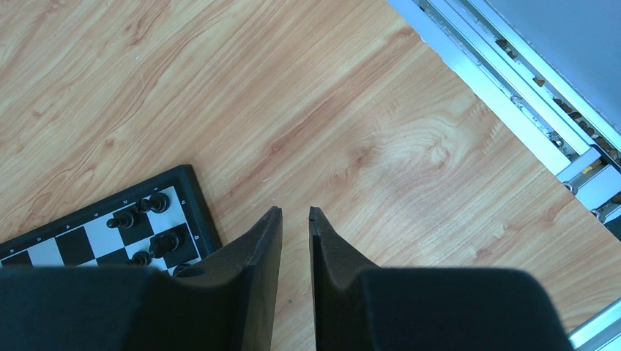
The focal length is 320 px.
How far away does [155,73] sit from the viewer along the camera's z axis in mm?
282

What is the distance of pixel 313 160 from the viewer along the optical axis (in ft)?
0.86

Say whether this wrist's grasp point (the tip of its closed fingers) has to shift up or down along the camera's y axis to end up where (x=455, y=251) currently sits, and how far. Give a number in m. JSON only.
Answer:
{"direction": "down", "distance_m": 0.042}

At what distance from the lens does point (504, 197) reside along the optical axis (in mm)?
240

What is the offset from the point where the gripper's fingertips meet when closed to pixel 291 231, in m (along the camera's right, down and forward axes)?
(-0.008, 0.029, 0.118)

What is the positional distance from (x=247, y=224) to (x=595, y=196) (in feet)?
0.93

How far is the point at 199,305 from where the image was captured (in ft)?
0.15

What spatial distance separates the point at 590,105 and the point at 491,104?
0.364 feet

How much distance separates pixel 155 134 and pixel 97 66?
0.09 m

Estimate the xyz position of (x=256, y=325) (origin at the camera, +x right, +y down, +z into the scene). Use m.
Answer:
(-0.013, 0.040, 0.083)

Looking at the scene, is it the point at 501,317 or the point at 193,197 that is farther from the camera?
the point at 193,197

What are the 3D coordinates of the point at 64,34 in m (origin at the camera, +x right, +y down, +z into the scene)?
(-0.231, -0.132, 0.295)

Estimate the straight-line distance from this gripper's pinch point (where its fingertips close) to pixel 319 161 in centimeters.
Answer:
11.8

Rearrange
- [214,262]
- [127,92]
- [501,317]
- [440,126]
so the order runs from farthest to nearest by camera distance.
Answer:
[127,92]
[440,126]
[214,262]
[501,317]

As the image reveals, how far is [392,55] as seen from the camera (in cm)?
25.1

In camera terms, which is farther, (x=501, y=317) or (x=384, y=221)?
(x=384, y=221)

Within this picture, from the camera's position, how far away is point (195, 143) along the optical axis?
0.913ft

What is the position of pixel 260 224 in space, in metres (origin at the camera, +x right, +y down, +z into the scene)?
(-0.018, 0.019, 0.119)

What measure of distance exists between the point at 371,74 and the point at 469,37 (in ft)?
0.30

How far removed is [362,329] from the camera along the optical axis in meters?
0.04

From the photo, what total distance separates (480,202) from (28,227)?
1.364 ft

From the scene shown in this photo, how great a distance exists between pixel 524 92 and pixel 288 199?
21.6cm

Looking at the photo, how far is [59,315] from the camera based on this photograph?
0.099ft

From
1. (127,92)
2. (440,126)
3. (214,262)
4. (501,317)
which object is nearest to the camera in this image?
(501,317)

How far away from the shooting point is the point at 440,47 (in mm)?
251

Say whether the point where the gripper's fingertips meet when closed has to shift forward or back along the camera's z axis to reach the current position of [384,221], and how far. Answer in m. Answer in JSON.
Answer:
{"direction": "forward", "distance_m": 0.106}

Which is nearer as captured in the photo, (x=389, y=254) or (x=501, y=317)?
(x=501, y=317)
